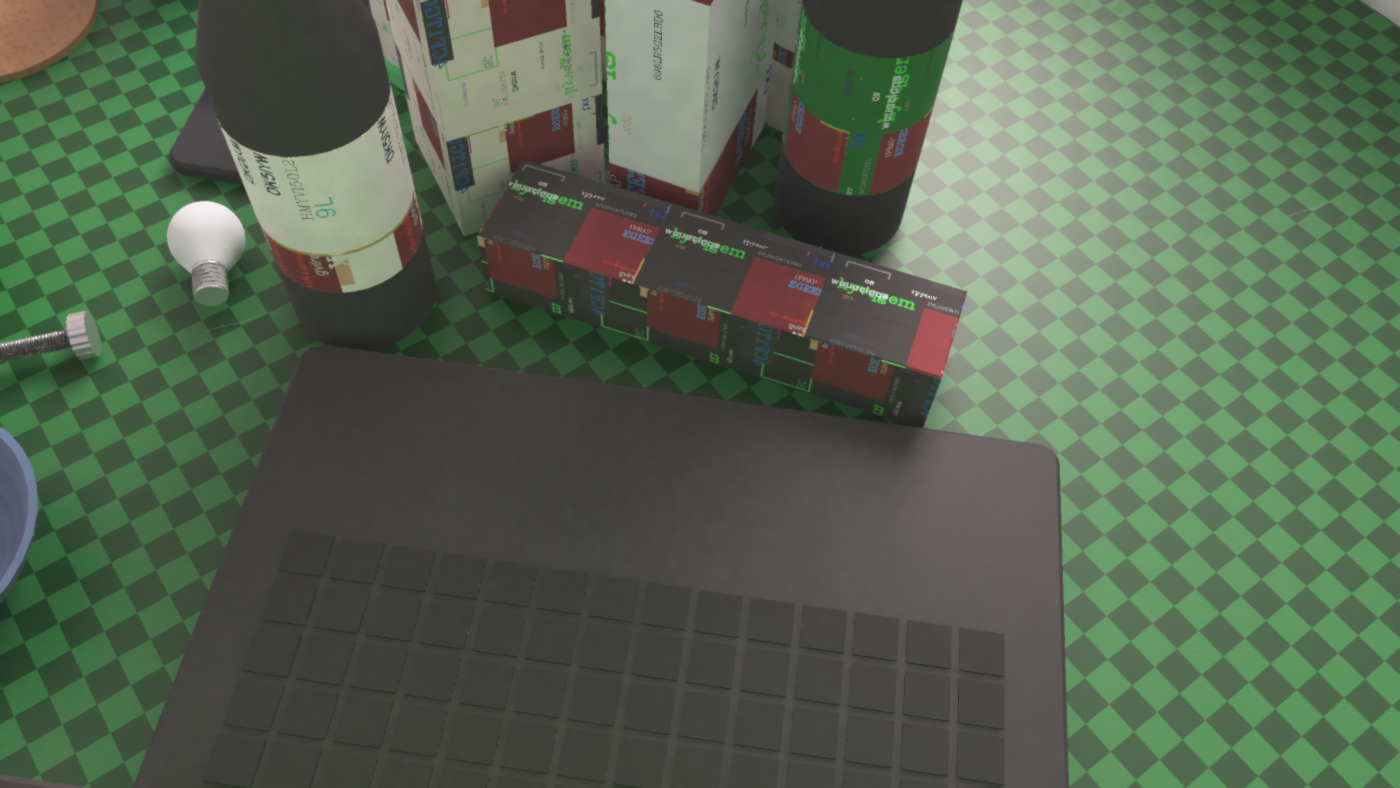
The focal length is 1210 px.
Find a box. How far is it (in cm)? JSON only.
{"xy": [721, 291], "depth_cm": 48.1}
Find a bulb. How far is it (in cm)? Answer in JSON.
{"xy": [207, 248], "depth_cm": 50.0}
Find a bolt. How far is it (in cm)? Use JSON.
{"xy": [72, 337], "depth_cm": 48.2}
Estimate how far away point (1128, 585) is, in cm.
46.2
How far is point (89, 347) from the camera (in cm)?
48.5
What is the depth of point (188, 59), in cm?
59.3
